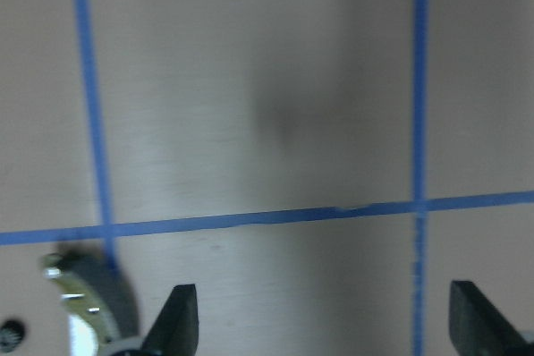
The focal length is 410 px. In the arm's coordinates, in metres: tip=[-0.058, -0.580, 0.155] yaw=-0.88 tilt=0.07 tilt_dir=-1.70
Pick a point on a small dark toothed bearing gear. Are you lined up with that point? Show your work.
Small dark toothed bearing gear: pixel (12, 329)
Spot straight below the gripper: (295, 186)
Gap right in the picture ~ -0.220 m
Gap up in the picture ~ -0.109 m
Picture right, in the arm's axes = (cos(yaw), sin(yaw)) = (cos(-0.88), sin(-0.88)) = (0.637, -0.771)
Picture up, in the arm's axes = (-sin(yaw), cos(yaw)) = (0.771, 0.637)
Move = gap right * picture right + gap up * picture up = -0.220 * (0.637, -0.771) + (-0.109) * (0.771, 0.637) = (-0.224, 0.100) m
Target = tip + move = (-0.058, -0.580) + (-0.224, 0.100) = (-0.282, -0.480) m
Distance to move = sqrt((-0.224)**2 + 0.100**2) = 0.245 m
Lined up (within 0.02 m)? 0.245 >= 0.02, so no
